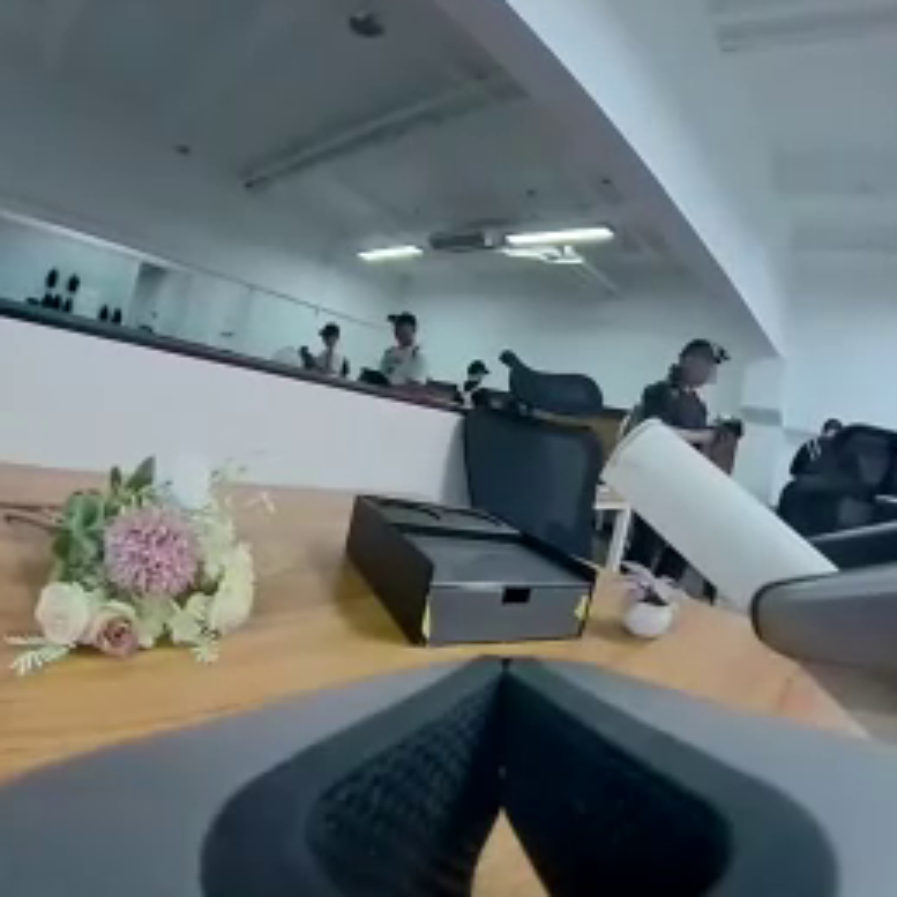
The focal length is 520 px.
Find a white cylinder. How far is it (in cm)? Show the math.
Pixel: (711, 521)
Edges: (684, 556), (740, 489)
Span in pixels = √((740 - 684)² + (556 - 489)²) = 87 px
Real span ≈ 3.3 cm
Distance = focal length × real span / span in pixels = 520 × 3.3 / 87 = 19.7 cm
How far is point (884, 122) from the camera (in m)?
2.782
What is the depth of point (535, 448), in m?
1.416
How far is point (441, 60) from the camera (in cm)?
330.4
